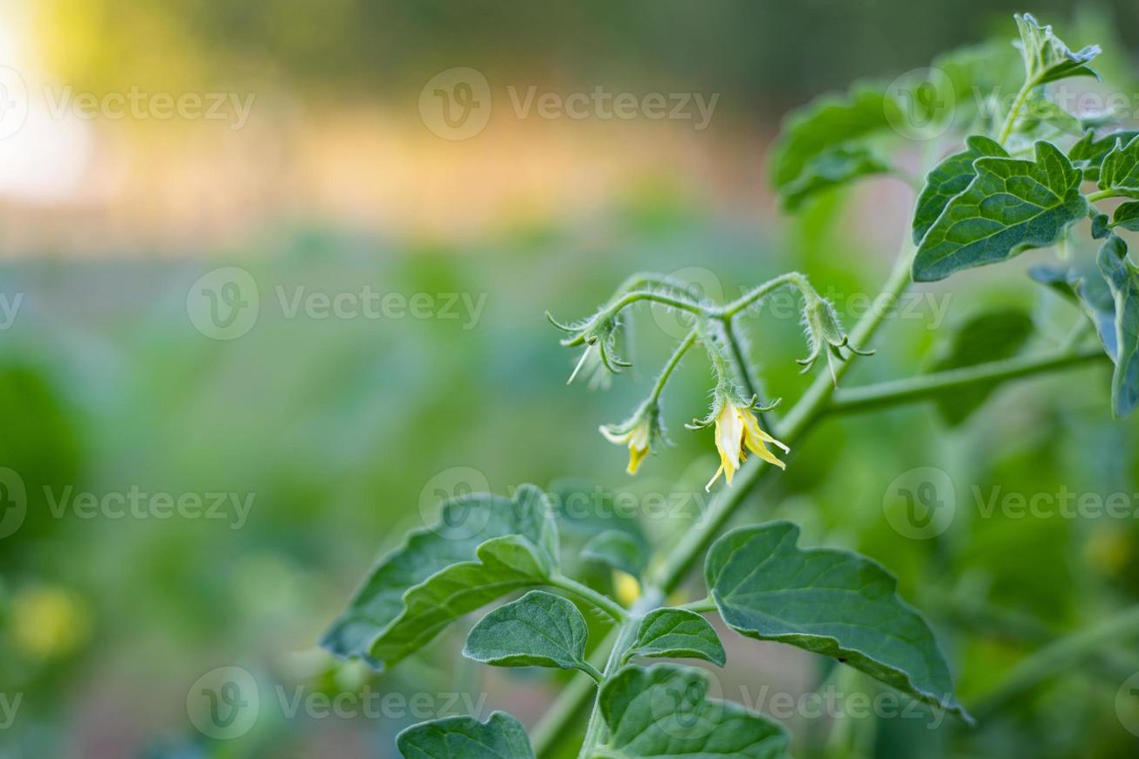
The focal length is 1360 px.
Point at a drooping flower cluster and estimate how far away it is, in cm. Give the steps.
Location: (720, 355)
Opposite edges: (570, 376), (871, 352)
Span in pixels = √((871 − 570)² + (376 − 352)²) = 302 px
Real span ≈ 5.1 cm
Depth = focal length × real span / span in pixels = 1360 × 5.1 / 302 = 23.0 cm
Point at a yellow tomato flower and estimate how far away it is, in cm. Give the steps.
Location: (740, 439)
Opposite edges: (733, 480), (735, 405)
Span in pixels = √((735 − 733)² + (480 − 405)²) = 75 px
Real span ≈ 1.3 cm
Depth = focal length × real span / span in pixels = 1360 × 1.3 / 75 = 23.6 cm
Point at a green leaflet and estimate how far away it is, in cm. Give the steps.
Location: (825, 606)
Opposite edges: (712, 548), (963, 712)
Span in pixels = √((963 − 712)² + (712 − 548)²) = 300 px
Real span ≈ 5.0 cm
Depth = focal length × real span / span in pixels = 1360 × 5.0 / 300 = 22.7 cm
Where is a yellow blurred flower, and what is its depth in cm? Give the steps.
Location: (50, 621)
Opposite edges: (11, 621), (91, 622)
Span in pixels = √((91 − 11)² + (622 − 621)²) = 80 px
Real span ≈ 3.1 cm
Depth = focal length × real span / span in pixels = 1360 × 3.1 / 80 = 52.7 cm
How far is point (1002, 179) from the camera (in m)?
0.22
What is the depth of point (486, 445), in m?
0.78
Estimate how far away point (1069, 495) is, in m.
0.39
